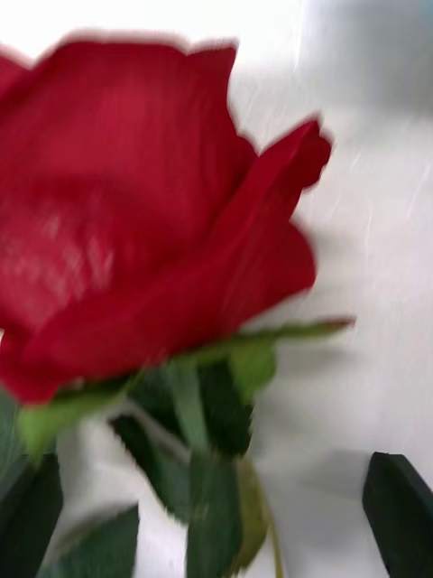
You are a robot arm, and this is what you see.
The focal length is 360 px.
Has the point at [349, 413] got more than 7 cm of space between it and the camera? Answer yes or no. yes
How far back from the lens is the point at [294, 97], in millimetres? Approximately 114 mm.
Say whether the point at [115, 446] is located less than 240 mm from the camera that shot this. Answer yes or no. yes
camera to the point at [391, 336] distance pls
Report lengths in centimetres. 10.7 cm, roughly.
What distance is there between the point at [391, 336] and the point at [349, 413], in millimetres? Roughly 27 mm in a straight line.
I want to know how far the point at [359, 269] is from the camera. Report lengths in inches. The camera is 4.3 in from the point at [359, 269].
